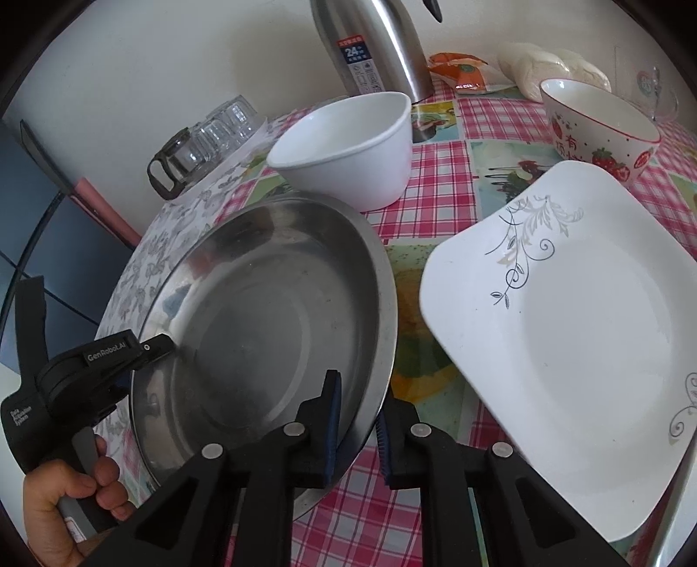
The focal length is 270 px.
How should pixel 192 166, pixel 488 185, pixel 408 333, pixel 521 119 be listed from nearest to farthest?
pixel 408 333, pixel 488 185, pixel 521 119, pixel 192 166

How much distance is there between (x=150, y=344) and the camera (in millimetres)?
173

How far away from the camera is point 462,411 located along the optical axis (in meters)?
0.110

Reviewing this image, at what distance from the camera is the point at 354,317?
15.2 cm

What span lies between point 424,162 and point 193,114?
659mm

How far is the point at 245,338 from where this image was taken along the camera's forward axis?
7.05 inches

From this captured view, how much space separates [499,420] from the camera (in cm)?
8.0

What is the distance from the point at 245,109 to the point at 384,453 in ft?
1.886

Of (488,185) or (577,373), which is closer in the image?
(577,373)

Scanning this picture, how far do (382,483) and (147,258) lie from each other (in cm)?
48.3

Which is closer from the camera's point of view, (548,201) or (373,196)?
(548,201)

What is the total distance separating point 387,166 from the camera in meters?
0.154

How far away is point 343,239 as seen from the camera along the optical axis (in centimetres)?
15.7

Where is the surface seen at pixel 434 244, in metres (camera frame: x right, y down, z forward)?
(0.051, -0.039, 0.159)

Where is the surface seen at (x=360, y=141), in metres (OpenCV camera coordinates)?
(0.006, -0.155, 0.216)

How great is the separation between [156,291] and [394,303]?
0.325 meters

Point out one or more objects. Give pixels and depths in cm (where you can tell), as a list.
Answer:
- white bowl (349,148): 13.4 cm
- square white plate (566,340): 9.8 cm
- strawberry-print bowl (601,131)

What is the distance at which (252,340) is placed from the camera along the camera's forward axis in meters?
0.175
